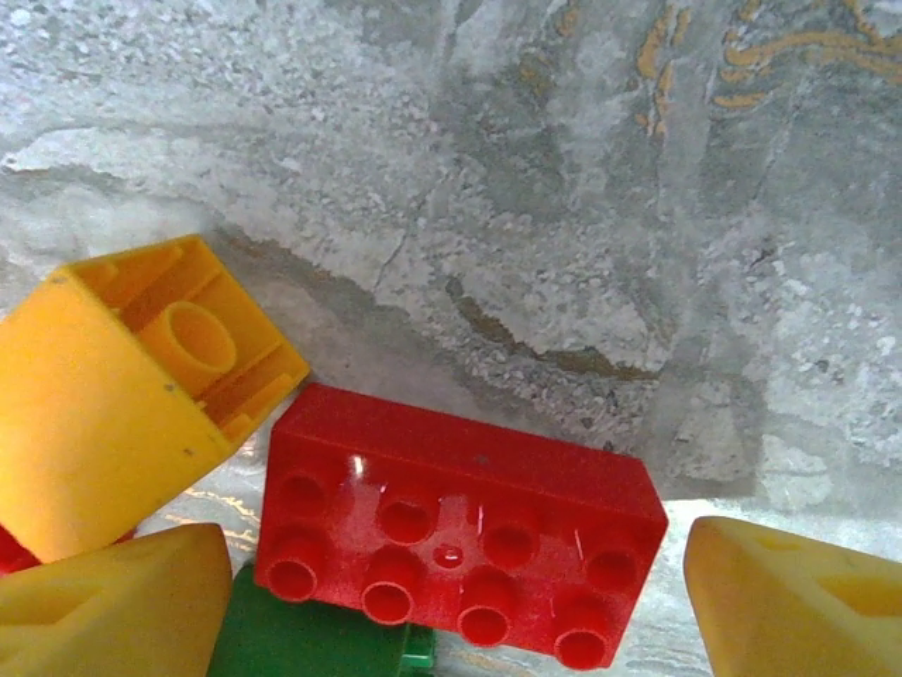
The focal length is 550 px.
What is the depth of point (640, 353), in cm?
9.6
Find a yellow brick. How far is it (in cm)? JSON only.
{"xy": [127, 397], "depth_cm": 7.1}
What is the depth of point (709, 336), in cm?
9.4
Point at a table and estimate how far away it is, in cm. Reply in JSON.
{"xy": [564, 210], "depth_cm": 9.0}
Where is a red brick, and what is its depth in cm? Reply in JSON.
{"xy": [458, 525], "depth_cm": 8.9}
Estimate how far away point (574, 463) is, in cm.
9.5
